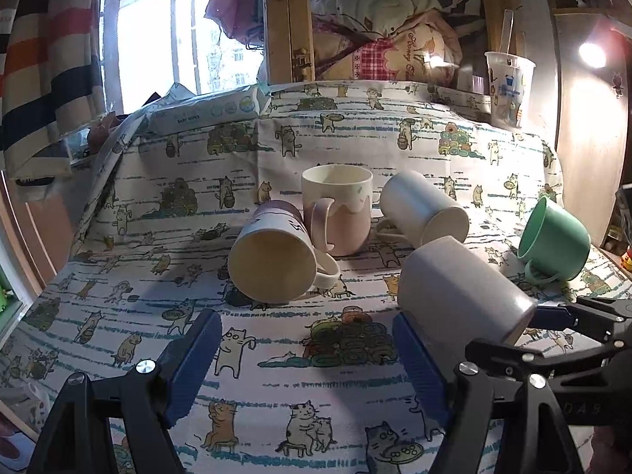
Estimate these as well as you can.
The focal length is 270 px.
Exceeds 10 centimeters in width: the beige cup near 336,193? Yes or no?
no
Which is at less depth: the cat-print cloth near 307,417 or the white mug near 416,208?
cat-print cloth
Say which is more distant from the camera: the beige cup near 336,193 or the plain white cup near 459,299.
beige cup
Could you tell me how far apart the beige cup near 336,193 and the plain white cup near 459,299 really are, in centimetres? A rough figure will do. Just the number.
16
